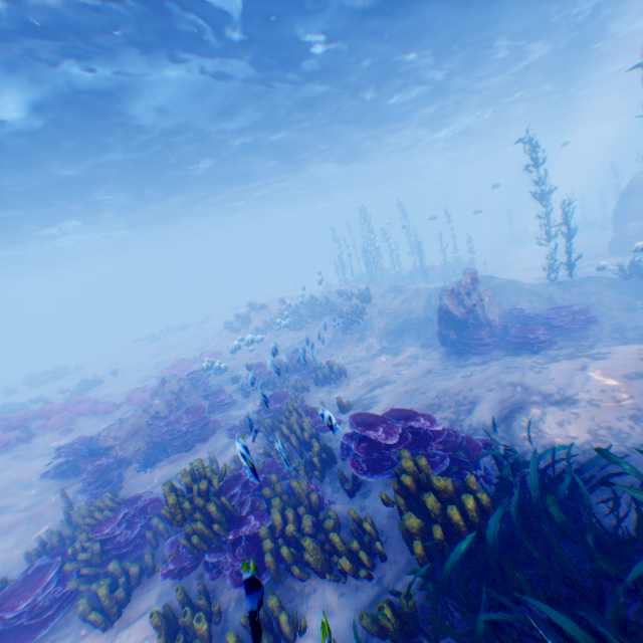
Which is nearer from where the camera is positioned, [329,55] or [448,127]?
[329,55]

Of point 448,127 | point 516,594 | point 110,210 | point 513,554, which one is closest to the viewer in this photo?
point 516,594

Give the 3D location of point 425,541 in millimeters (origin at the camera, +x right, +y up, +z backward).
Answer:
(1314, -2774, -4062)

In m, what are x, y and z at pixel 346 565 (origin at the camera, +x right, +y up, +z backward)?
(0.33, -3.26, -4.30)

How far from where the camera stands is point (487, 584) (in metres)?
3.45

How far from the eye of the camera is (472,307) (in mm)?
11891

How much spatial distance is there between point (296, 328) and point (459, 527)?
17.9m

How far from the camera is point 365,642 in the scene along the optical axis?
3.75 m

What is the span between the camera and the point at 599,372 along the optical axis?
6.15 metres

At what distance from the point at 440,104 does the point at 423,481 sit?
26681 mm

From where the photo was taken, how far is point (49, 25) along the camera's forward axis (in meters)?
8.68

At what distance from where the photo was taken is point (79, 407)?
15312 mm

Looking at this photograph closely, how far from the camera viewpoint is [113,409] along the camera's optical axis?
15703 millimetres

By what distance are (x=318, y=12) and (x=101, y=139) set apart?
448 inches

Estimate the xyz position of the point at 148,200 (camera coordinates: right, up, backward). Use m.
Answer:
(-14.66, 10.24, -27.19)

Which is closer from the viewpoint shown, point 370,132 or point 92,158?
point 92,158

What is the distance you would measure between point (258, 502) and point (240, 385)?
889 centimetres

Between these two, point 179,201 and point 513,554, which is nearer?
point 513,554

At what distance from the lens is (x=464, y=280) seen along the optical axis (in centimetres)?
1231

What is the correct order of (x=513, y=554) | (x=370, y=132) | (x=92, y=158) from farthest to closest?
(x=370, y=132) → (x=92, y=158) → (x=513, y=554)

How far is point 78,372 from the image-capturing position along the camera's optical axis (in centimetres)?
2895

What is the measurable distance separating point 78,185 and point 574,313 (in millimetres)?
26815

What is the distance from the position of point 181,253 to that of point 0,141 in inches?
2767
